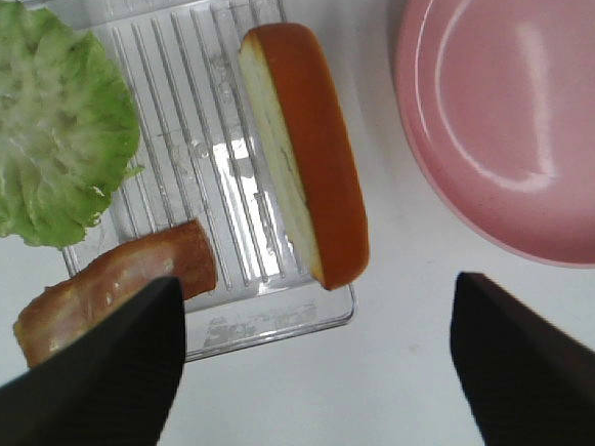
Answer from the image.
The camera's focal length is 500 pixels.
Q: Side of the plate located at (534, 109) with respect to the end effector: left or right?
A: Pretty sure it's right.
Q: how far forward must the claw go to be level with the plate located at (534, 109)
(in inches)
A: 7.1 in forward.
